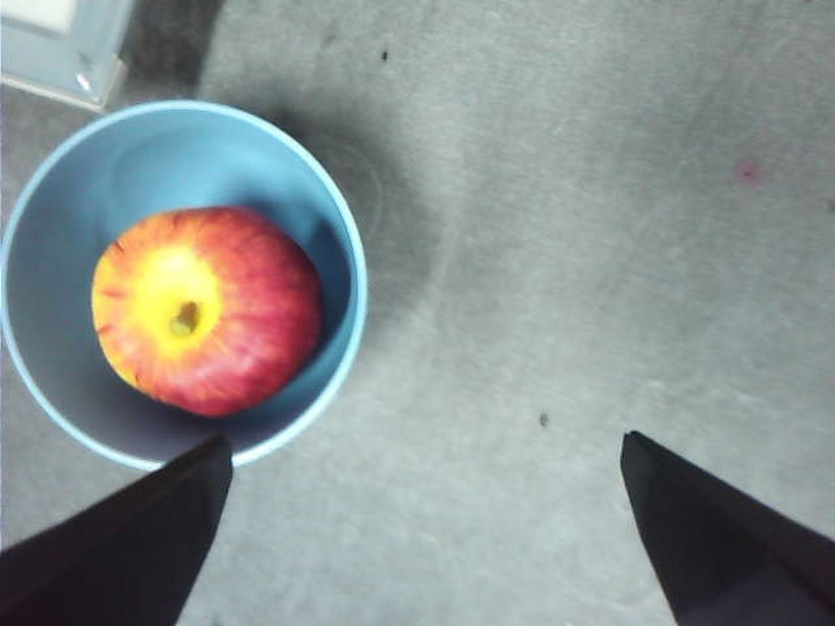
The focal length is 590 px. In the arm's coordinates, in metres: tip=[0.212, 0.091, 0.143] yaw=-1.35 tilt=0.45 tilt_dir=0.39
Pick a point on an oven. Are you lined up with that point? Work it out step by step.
Oven: pixel (51, 39)
Going straight down, the gripper lands at: (450, 401)
Offset right in the picture ≈ -0.155 m
Offset up in the picture ≈ 0.140 m
Picture right, in the arm's axes = (cos(yaw), sin(yaw)) = (cos(-1.35), sin(-1.35)) = (0.219, -0.976)
Picture up, in the arm's axes = (-sin(yaw), cos(yaw)) = (0.976, 0.219)
Move = offset right · picture right + offset up · picture up = -0.155 · (0.219, -0.976) + 0.140 · (0.976, 0.219) = (0.103, 0.182) m
New position = tip + move = (0.212, 0.091) + (0.103, 0.182) = (0.315, 0.273) m
Distance to move = √(0.103² + 0.182²) = 0.209 m
Lined up (within 0.02 m)? 0.209 ≥ 0.02, so no
